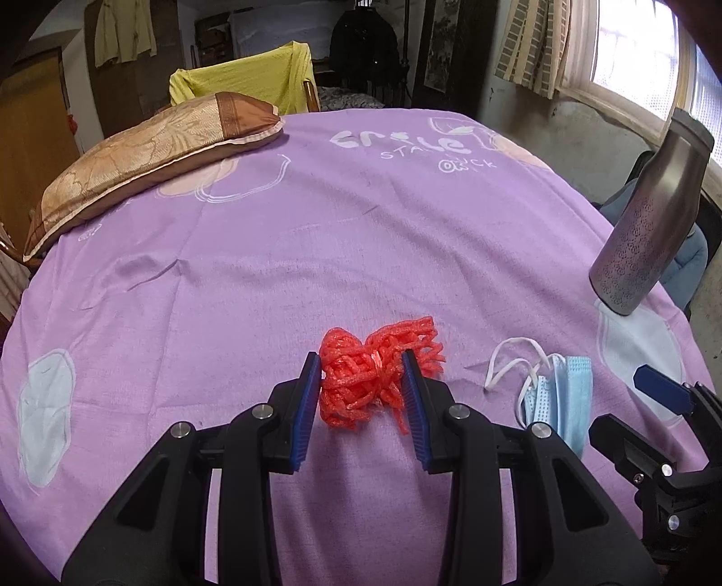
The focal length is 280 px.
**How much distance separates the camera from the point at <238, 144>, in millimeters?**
Around 372 mm

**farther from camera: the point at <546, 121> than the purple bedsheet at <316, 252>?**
Yes

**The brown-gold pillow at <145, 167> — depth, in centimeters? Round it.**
Around 31 cm

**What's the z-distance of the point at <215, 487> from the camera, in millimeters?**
Around 109 mm

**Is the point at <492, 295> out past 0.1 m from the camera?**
Yes

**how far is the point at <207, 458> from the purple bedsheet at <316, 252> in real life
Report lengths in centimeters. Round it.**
Around 18 cm

